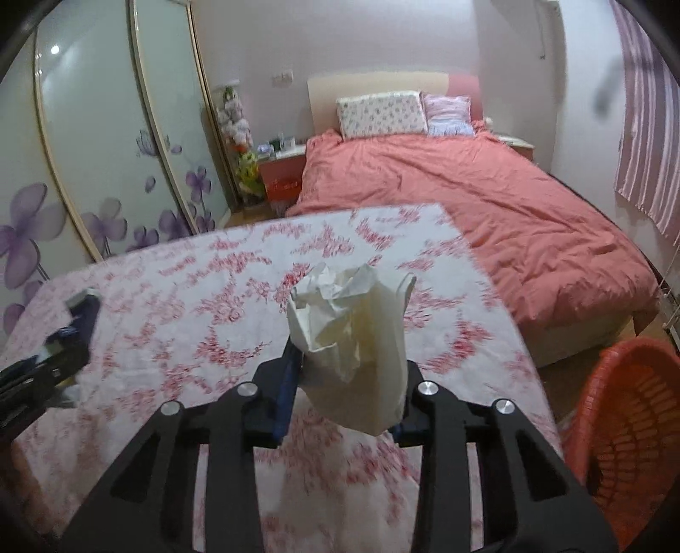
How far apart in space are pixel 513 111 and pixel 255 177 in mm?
2554

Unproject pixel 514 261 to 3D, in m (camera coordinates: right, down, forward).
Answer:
(0.465, -0.044, 0.580)

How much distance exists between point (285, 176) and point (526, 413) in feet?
6.76

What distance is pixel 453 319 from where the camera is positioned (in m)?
0.20

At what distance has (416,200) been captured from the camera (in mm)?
916

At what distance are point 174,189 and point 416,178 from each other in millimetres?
1486

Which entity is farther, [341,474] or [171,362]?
[171,362]

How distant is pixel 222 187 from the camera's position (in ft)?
6.86

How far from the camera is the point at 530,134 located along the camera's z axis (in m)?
1.84

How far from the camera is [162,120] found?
3.836ft

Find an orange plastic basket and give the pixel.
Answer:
(633,426)

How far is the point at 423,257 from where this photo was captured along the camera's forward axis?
0.27m

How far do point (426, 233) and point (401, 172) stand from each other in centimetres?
98.8

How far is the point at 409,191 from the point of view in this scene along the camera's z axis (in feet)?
3.21

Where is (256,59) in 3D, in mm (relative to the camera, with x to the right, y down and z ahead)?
(-678, -1811, 1524)

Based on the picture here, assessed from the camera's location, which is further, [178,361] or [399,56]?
[399,56]

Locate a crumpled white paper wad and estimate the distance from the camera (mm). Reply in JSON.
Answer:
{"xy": [349, 328], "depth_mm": 104}

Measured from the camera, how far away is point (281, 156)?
1827 mm

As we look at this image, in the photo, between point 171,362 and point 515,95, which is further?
point 515,95
